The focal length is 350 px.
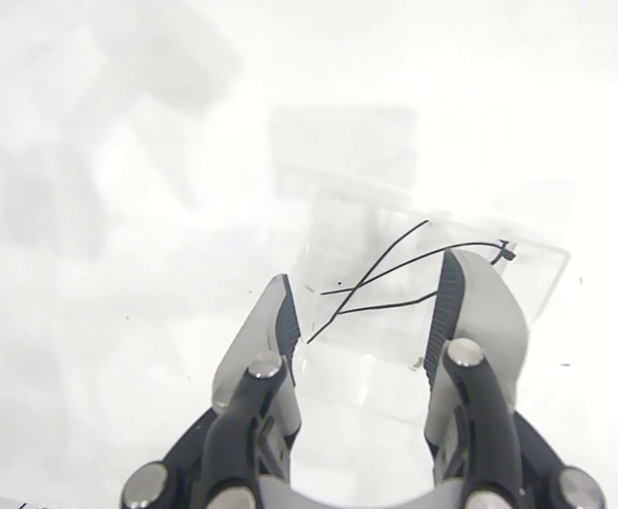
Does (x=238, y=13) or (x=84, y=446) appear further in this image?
(x=84, y=446)

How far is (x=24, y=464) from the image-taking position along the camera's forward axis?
10.67 inches

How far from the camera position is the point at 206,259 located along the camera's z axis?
19.2cm

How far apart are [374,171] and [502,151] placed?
5.7 centimetres

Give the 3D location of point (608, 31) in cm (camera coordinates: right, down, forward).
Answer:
(11.6, -8.7, 12.1)

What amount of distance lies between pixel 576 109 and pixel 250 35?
0.462 ft

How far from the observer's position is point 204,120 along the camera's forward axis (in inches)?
6.81

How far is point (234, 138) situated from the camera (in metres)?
0.17

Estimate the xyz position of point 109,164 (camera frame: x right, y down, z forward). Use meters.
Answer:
(-0.096, -0.043, 0.191)

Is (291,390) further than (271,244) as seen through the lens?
No

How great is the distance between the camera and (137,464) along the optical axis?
0.815 ft

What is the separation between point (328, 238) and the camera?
17.2 cm

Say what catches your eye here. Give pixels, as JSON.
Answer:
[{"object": "clear tray", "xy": [538, 266]}]

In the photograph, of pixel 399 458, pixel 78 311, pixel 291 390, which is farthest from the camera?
pixel 78 311

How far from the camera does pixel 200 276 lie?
0.20 metres

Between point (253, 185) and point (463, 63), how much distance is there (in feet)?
0.35

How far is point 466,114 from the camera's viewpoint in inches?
5.59

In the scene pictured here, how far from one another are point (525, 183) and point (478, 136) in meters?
0.03
